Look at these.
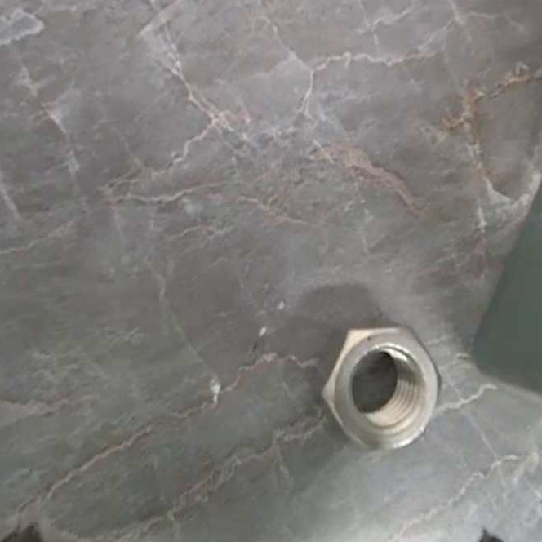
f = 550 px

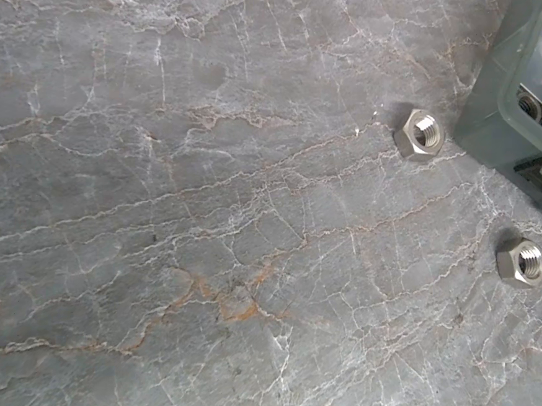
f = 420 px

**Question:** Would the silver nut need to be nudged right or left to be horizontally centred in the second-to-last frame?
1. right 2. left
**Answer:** 2

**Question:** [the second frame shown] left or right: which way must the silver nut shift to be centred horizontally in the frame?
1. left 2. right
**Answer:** 1

